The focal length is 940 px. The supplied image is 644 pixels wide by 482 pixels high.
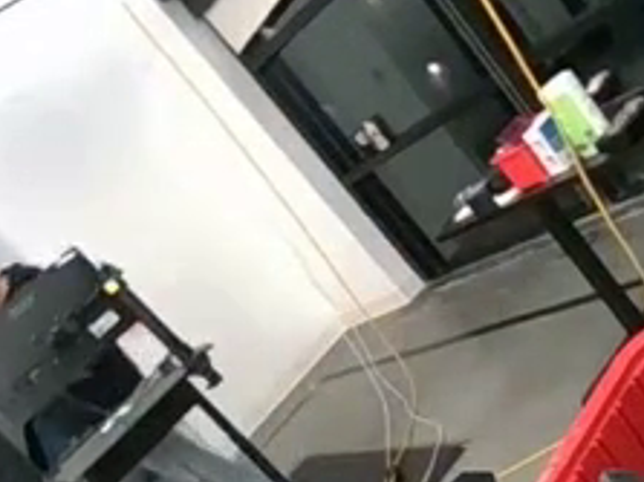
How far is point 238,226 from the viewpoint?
502.5cm

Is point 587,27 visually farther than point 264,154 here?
No

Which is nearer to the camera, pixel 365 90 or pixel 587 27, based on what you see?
pixel 587 27

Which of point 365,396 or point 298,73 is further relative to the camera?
point 298,73

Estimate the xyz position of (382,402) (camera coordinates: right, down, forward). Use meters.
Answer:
(0.301, 0.785, 4.485)

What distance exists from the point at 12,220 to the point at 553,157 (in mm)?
2679

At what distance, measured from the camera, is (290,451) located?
4.78 meters

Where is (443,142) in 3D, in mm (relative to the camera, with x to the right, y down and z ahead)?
(665, -519, 5065)

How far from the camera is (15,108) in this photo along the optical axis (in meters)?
4.55

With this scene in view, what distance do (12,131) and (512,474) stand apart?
2.81m

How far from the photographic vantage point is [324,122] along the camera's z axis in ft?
17.84

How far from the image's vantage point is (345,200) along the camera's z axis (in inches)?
214.64

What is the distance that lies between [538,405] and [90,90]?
271.9cm

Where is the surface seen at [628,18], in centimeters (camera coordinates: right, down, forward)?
(137.9, -99.7, 416.6)

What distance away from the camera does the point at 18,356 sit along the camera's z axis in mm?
3307

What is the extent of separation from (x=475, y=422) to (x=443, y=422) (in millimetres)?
250

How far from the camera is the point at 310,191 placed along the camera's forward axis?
532.6 centimetres

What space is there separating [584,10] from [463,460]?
7.193 feet

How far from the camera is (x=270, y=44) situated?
5.41m

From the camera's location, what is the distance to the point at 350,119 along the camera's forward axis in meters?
5.34

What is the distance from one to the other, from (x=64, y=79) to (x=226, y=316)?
1.35 m
